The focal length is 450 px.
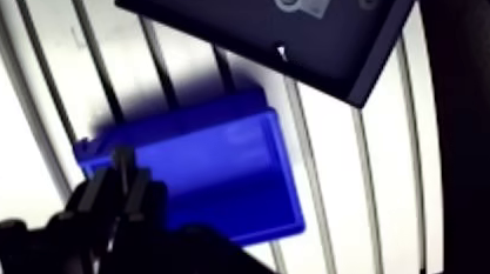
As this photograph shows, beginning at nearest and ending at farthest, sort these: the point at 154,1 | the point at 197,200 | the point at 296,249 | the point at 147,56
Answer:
the point at 154,1 → the point at 147,56 → the point at 197,200 → the point at 296,249

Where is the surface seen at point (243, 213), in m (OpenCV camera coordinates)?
(-0.001, 0.063, 0.371)

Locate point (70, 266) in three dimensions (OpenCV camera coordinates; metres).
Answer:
(-0.046, 0.035, 0.110)

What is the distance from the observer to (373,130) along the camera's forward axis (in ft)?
1.276

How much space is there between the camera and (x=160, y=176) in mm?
400

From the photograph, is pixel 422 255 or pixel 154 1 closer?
pixel 154 1

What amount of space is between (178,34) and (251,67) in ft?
0.214

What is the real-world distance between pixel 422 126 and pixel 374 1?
0.123 meters

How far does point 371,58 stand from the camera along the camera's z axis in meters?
0.338

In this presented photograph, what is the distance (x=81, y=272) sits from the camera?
0.384 ft

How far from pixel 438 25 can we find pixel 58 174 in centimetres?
124.3

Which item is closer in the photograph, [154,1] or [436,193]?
[154,1]

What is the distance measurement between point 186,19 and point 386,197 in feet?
0.808

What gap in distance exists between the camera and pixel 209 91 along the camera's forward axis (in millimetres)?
375

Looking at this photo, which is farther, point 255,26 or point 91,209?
point 255,26

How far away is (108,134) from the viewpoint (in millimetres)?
369

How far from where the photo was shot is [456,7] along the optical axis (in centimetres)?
126.2

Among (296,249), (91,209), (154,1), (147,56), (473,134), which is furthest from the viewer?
(473,134)

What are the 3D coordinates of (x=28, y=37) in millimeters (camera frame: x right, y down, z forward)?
(-187, -87, 353)

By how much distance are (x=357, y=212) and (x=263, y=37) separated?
0.621 feet

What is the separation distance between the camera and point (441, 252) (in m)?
0.441

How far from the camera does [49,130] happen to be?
0.386 metres
